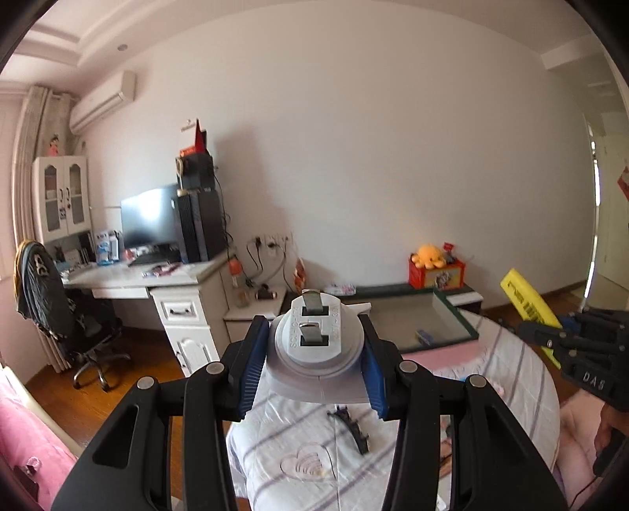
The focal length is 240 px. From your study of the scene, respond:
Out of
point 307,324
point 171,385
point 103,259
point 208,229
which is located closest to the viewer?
point 171,385

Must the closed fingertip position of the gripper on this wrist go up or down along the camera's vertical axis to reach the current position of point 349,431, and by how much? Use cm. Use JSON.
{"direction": "down", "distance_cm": 20.0}

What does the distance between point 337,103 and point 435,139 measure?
0.670m

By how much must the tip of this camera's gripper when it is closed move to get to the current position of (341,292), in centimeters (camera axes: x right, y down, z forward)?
(19.3, 16.3, 129.2)

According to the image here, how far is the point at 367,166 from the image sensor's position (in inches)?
53.14

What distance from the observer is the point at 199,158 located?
3.666 feet

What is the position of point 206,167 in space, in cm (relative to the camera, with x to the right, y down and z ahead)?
(-57.3, -51.3, 120.4)

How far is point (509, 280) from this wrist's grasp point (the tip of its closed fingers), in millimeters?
175

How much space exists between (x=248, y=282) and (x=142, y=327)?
1.247 meters

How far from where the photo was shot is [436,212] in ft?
4.580

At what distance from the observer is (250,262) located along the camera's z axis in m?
1.508

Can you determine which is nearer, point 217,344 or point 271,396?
point 271,396

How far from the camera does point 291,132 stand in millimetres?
1315

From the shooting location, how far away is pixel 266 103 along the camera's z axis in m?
1.273

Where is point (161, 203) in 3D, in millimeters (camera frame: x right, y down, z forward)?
(-925, -348, 1291)

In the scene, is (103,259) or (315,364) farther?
(103,259)

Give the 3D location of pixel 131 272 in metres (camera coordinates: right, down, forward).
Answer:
(-1.067, 0.084, 1.173)

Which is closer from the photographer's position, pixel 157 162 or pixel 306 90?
pixel 306 90

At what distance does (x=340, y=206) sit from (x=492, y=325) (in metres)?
1.119

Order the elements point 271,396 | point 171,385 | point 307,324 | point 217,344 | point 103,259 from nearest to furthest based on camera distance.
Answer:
point 171,385 < point 307,324 < point 271,396 < point 217,344 < point 103,259

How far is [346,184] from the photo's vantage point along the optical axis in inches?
54.41

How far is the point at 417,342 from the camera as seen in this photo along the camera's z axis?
0.435 m

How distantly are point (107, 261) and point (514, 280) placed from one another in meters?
2.265

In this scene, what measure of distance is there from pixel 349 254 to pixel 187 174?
1.050 meters

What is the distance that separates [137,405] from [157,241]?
1.608 metres

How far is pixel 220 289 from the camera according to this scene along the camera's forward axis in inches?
48.27

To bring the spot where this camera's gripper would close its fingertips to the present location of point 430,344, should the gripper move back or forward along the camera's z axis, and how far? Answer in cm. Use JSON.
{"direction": "forward", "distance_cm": 21.7}
